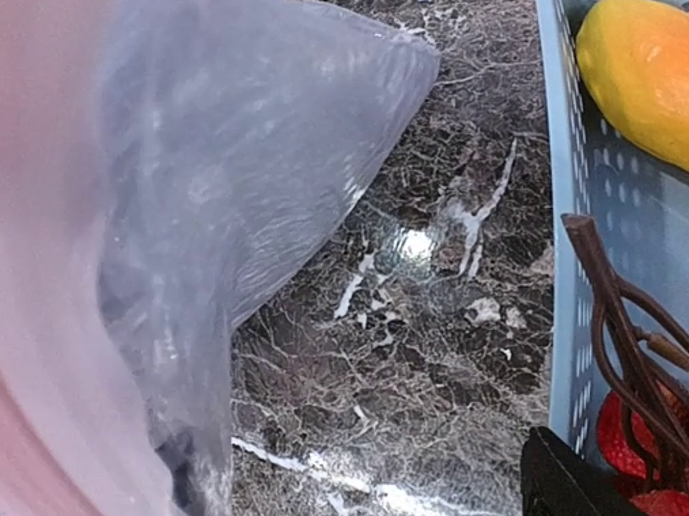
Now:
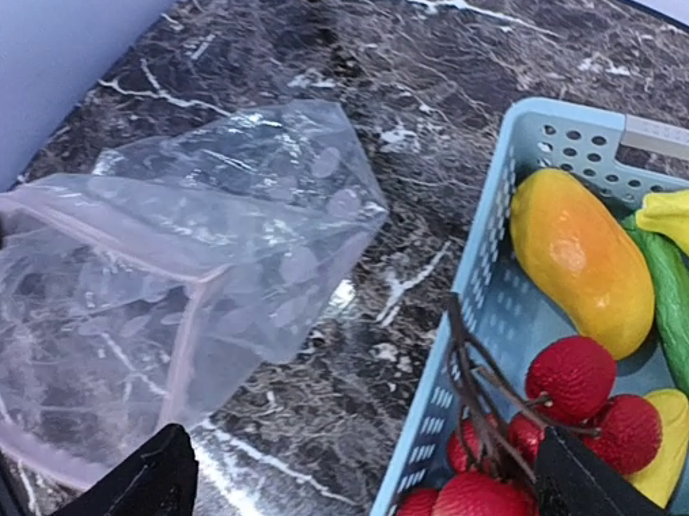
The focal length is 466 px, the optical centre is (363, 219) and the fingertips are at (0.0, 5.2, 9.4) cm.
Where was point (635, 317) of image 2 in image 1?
out of view
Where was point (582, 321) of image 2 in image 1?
out of view
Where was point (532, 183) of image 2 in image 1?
[595, 21]
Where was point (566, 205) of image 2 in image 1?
[656, 30]
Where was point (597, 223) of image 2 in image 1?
out of view
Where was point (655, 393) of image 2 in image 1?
out of view
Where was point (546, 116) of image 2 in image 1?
out of view
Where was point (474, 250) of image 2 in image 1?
[565, 128]
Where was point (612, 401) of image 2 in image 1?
out of view
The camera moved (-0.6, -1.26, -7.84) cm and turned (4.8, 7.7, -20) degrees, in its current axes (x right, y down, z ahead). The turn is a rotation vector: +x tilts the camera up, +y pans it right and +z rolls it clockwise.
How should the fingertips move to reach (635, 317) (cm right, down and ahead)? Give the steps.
In image 1: out of view, so can't triangulate
Depth by eye ≈ 21.3 cm
Right of the camera ≈ 14.3 cm
Down from the camera ≈ 5.1 cm
From the fingertips = (right, down, depth) − fingertips = (14.3, 5.1, 21.3) − (0.0, 5.2, 9.4) = (14.3, -0.1, 11.9) cm
Between the fingers? no
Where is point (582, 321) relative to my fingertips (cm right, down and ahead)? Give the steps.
In image 1: out of view, so can't triangulate
Depth by eye ≈ 23.0 cm
Right of the camera ≈ 11.9 cm
Down from the camera ≈ 5.5 cm
From the fingertips = (right, down, depth) − fingertips = (11.9, 5.5, 23.0) − (0.0, 5.2, 9.4) = (11.9, 0.3, 13.6) cm
Between the fingers? no
